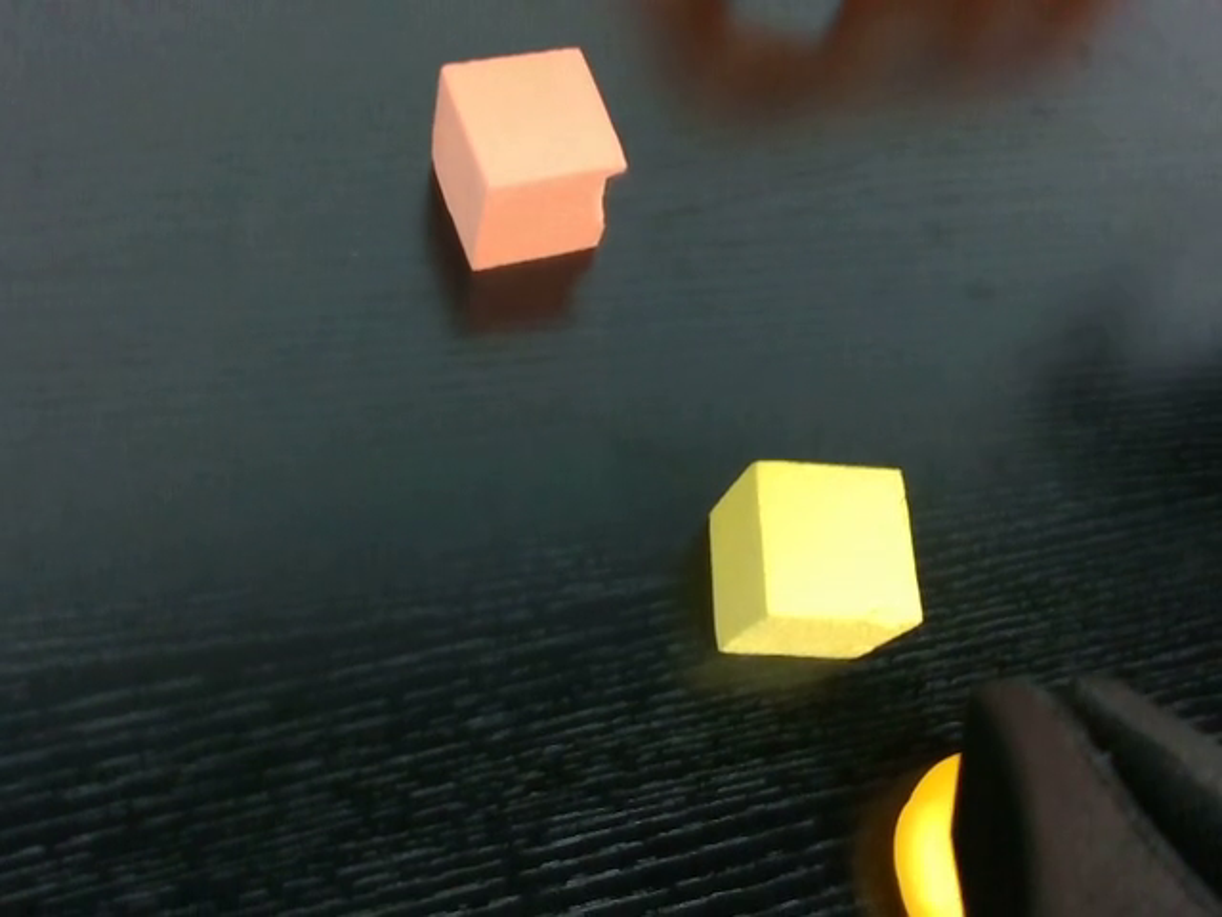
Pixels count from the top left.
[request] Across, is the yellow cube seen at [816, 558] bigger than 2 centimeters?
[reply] yes
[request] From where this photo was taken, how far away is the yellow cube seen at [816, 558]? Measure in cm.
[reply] about 25.7 centimeters
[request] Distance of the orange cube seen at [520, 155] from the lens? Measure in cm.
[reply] about 28.5 centimeters
